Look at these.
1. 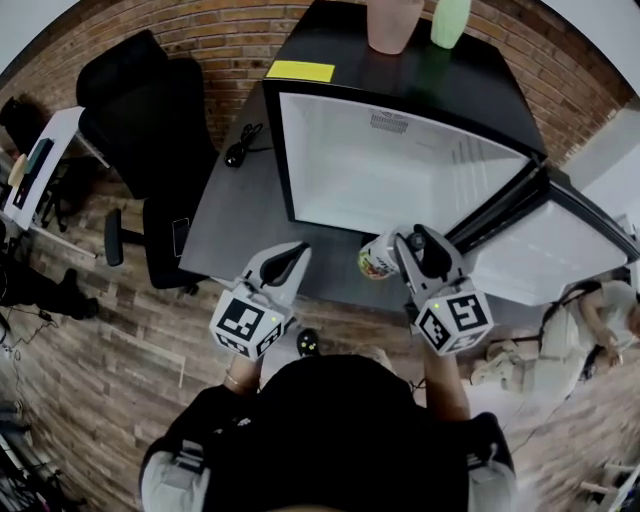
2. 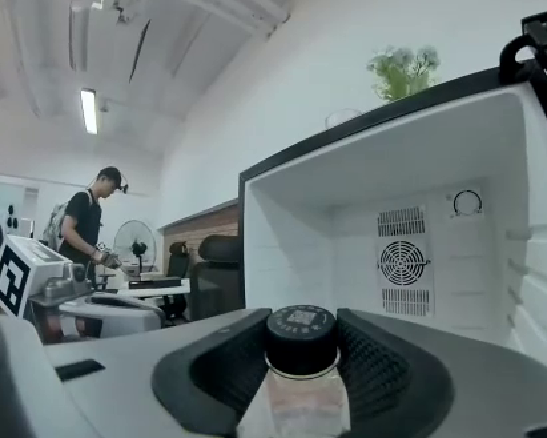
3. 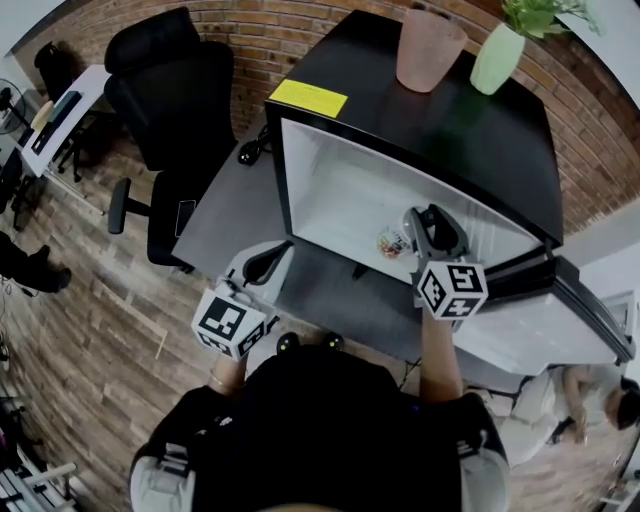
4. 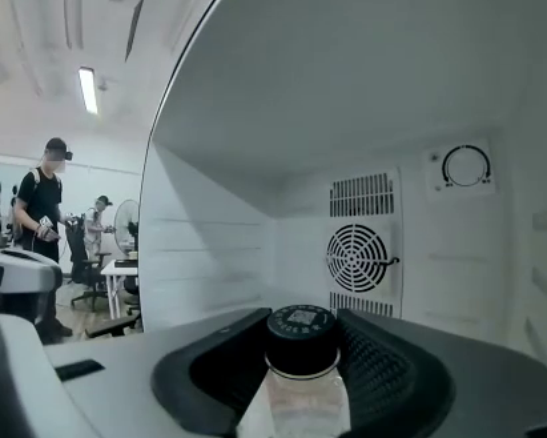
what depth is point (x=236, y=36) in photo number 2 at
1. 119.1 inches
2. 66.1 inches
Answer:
2
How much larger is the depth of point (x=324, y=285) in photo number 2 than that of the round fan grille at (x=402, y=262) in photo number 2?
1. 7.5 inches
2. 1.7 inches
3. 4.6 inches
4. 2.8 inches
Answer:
3
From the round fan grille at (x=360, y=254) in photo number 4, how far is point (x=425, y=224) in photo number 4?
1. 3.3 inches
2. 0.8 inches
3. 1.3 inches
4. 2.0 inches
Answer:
1
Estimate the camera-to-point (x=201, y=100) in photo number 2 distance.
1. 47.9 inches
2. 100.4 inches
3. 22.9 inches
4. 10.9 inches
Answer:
2
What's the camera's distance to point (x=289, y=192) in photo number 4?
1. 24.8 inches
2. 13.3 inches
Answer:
2
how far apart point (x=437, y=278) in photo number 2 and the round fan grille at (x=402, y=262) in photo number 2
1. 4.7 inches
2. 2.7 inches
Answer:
2
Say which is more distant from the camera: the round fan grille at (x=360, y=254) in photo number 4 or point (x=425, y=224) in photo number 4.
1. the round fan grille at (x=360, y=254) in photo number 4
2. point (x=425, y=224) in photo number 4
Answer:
1
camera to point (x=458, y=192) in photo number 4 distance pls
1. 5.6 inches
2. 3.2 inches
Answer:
1
